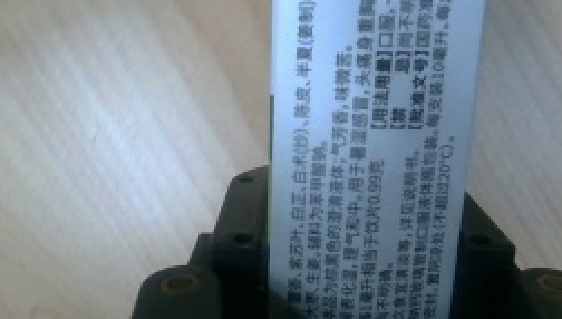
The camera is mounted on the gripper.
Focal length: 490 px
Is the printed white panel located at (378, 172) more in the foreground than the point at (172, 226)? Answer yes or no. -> Yes
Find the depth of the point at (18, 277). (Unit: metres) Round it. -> Around 0.19 m
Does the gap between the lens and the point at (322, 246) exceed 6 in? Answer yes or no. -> No
